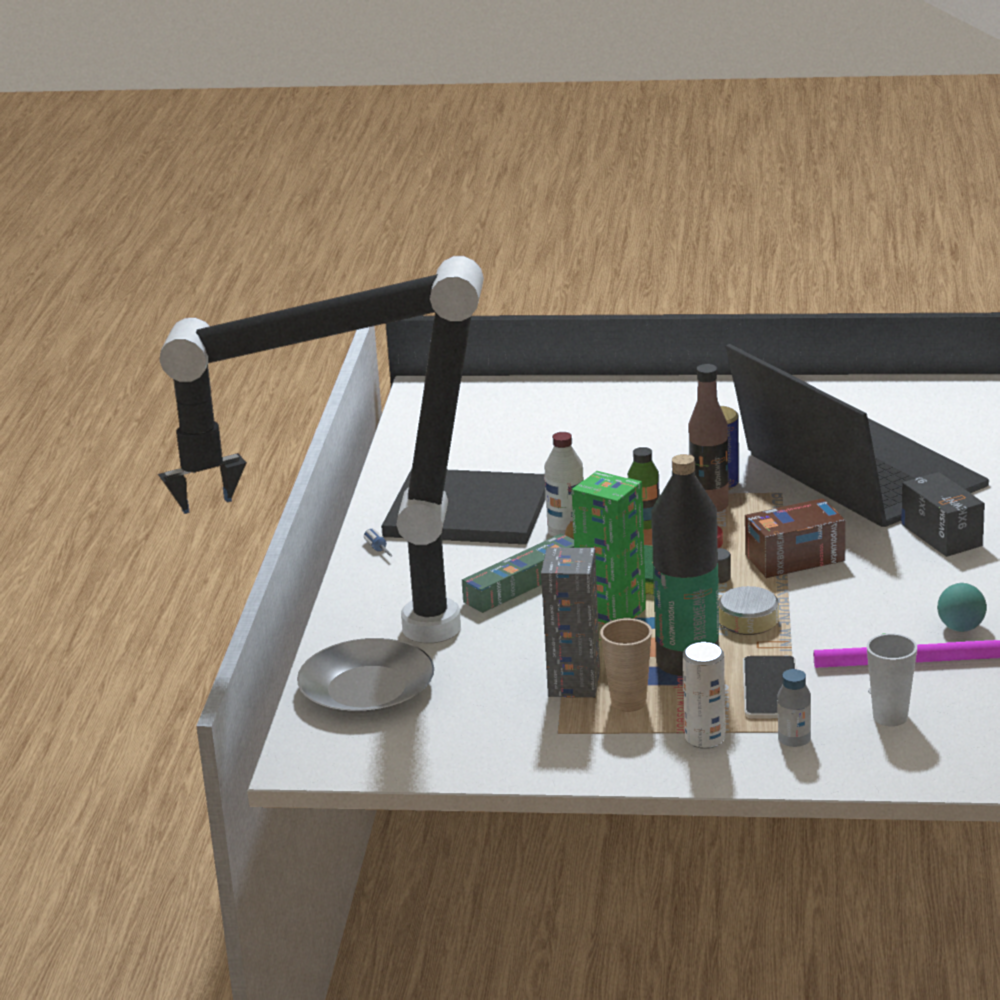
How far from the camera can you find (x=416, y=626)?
136.04 inches

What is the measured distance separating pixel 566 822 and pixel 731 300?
2297mm

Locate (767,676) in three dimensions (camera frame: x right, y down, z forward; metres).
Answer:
(0.363, 0.240, 3.321)

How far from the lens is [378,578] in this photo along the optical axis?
3.643 meters

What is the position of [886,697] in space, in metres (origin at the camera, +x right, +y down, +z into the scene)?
(0.504, 0.257, 3.190)

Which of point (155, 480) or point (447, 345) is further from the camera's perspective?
point (155, 480)

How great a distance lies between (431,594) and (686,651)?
45.4 cm

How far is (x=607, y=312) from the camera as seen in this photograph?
6.193 metres

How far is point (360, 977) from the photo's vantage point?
153.31 inches

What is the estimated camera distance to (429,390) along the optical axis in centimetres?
330.3

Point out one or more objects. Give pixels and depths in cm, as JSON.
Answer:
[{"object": "can", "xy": [704, 695], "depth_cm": 314.6}, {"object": "ball", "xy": [962, 607], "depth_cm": 337.4}]

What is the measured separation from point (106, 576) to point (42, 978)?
1.328m

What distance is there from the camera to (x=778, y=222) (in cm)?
667.4

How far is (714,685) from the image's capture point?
3.142 meters

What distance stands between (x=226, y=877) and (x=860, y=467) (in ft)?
3.733

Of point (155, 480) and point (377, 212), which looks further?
point (377, 212)

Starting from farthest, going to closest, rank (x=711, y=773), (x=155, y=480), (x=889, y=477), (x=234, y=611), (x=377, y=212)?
1. (x=377, y=212)
2. (x=155, y=480)
3. (x=234, y=611)
4. (x=889, y=477)
5. (x=711, y=773)

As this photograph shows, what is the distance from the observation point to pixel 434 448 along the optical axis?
10.950 ft
